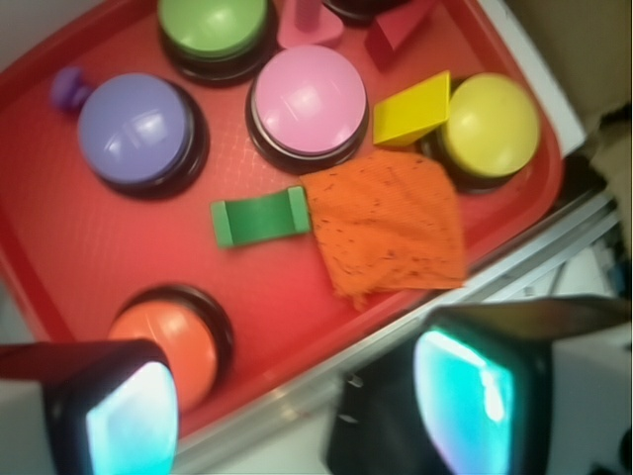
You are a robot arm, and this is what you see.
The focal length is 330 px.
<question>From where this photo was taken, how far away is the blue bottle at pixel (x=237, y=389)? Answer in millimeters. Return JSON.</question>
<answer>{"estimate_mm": null}</answer>
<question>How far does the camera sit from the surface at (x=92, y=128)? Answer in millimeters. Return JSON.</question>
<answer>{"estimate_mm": 198}</answer>
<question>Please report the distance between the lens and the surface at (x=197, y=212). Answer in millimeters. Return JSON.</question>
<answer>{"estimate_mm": 232}</answer>
